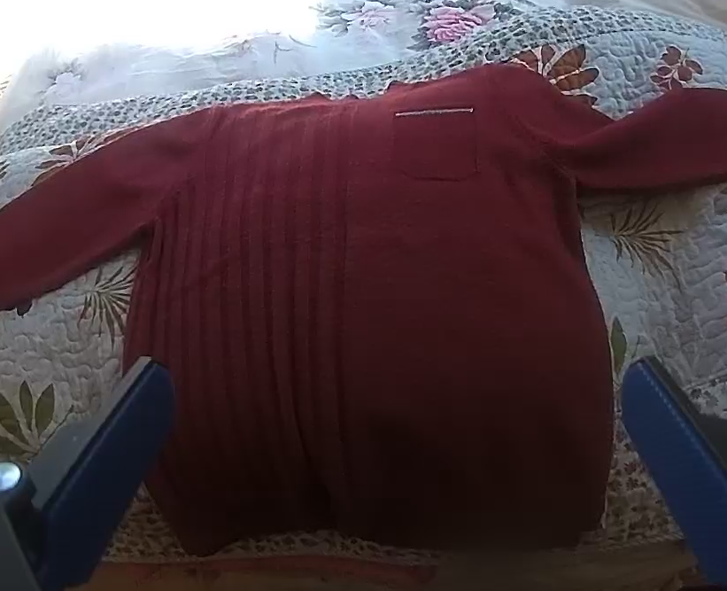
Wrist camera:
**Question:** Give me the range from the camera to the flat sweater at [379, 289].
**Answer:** Roughly 47.2 cm

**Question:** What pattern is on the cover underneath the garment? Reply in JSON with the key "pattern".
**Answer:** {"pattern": "flowers and leaves"}

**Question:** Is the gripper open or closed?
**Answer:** The gripper is open, with its two jaws set wide apart.

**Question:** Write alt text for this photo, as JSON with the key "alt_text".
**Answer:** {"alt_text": "A dark red long-sleeved sweater laid flat on a floral quilted bedcover, seen from between two blue gripper jaws"}

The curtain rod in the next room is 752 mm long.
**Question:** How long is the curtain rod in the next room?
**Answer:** The curtain rod in the next room is 752 mm long.

